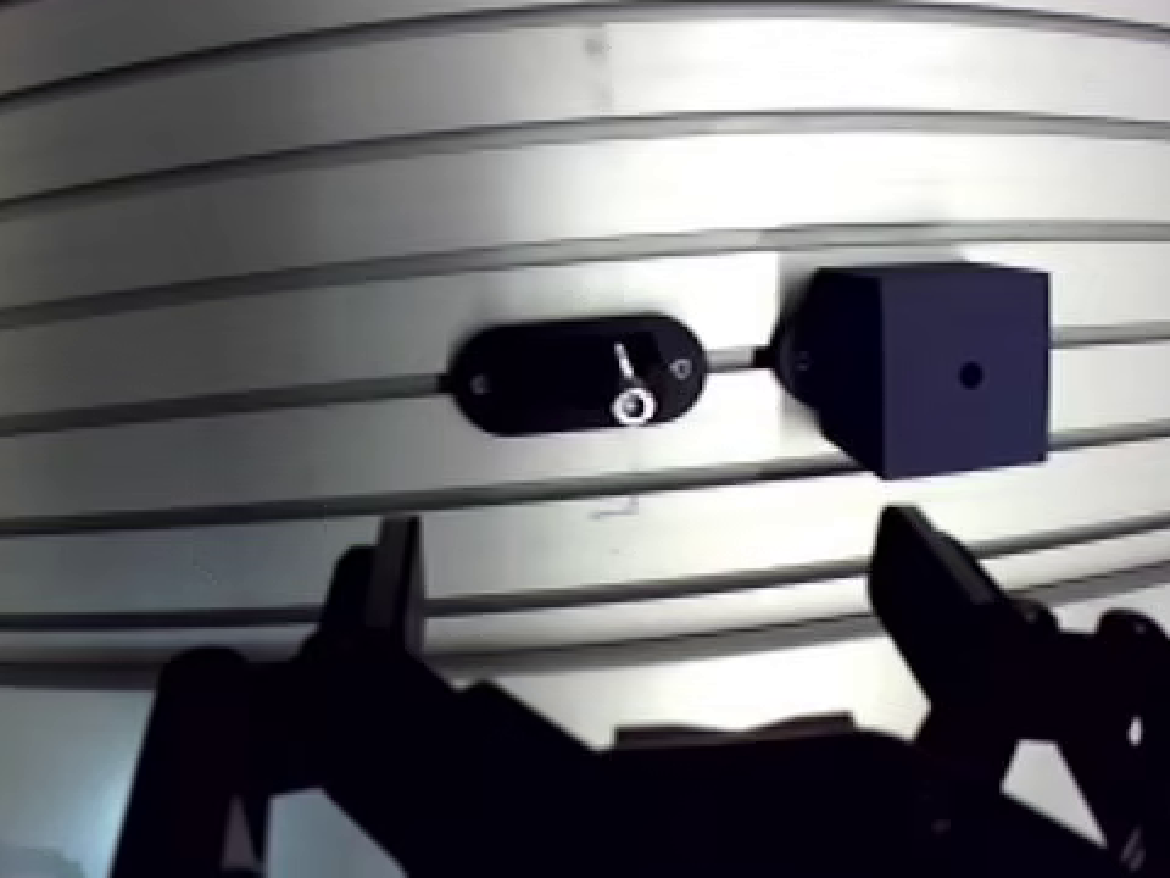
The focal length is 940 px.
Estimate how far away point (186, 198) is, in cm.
37.7
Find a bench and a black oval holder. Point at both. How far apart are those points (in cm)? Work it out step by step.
Bench: pixel (191, 254), depth ~ 38.2 cm
Black oval holder: pixel (544, 381), depth ~ 37.2 cm
Difference across the image ~ 15.9 cm
Depth difference = 38.2 - 37.2 = 1.0 cm
Total distance = sqrt(difference across the image**2 + depth difference**2) = sqrt(15.9**2 + 1.0**2) = 15.9 cm
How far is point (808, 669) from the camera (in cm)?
40.3
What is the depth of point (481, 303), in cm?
38.4
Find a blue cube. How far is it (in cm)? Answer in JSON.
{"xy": [944, 364], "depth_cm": 31.2}
